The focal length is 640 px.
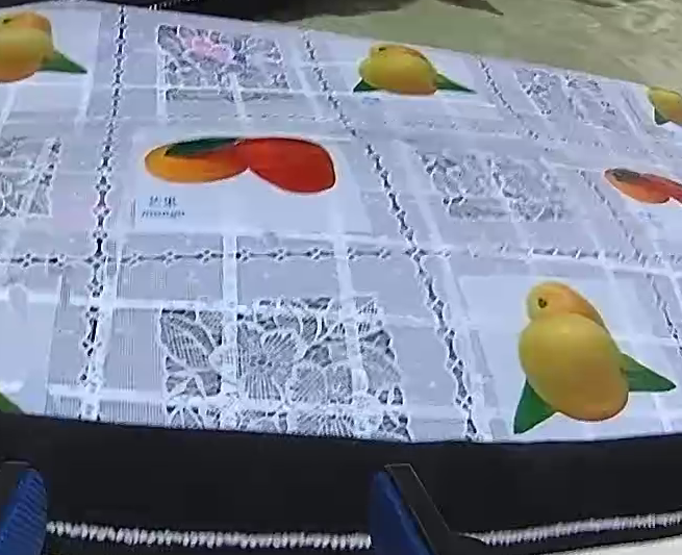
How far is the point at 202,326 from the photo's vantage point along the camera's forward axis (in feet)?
0.696

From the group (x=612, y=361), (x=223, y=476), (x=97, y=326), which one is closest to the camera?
(x=223, y=476)

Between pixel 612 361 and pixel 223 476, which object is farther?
pixel 612 361

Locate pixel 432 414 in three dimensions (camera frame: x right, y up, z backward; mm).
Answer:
(31, -44, -205)

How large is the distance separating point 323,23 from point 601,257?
0.968 feet

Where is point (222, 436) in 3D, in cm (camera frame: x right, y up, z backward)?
(-3.0, -4.1, -16.0)

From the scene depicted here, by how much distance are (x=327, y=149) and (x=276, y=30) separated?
159 millimetres

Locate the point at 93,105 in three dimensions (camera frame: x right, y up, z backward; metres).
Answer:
(-0.129, 0.094, -0.315)

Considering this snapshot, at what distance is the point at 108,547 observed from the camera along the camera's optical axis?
0.443ft

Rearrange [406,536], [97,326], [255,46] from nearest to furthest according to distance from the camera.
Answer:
1. [406,536]
2. [97,326]
3. [255,46]

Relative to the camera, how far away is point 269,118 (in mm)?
331

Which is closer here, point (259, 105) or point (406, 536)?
point (406, 536)

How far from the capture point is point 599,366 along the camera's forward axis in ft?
0.786

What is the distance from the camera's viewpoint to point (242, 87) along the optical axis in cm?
35.7

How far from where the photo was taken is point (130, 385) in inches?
7.44

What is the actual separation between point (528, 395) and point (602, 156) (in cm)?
22.1

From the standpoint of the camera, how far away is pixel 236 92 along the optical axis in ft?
1.153

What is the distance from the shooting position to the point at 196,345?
206 mm

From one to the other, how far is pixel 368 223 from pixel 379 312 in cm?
5.0

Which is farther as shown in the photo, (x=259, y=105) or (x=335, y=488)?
(x=259, y=105)

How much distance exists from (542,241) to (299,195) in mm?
113

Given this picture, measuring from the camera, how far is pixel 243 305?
22.3 cm

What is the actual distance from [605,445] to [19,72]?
346 millimetres
